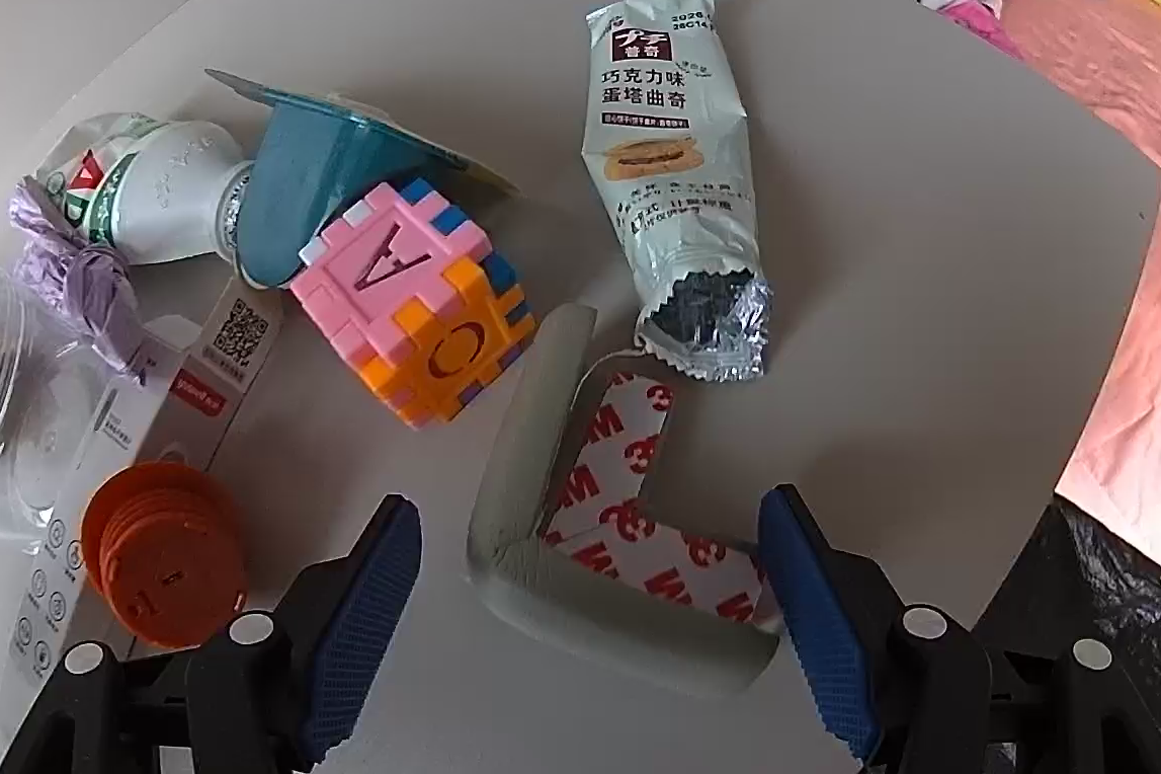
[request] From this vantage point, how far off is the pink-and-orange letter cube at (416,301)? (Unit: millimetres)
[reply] About 121 millimetres from the camera.
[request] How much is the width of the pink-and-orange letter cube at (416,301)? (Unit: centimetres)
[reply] It's about 5.4 centimetres across.
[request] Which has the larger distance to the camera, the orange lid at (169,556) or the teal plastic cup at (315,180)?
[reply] Probably the teal plastic cup.
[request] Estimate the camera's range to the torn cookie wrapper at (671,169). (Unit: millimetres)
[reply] I'd say 143 millimetres.
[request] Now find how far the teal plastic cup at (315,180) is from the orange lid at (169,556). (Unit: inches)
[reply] Around 3.7 inches, point to point.
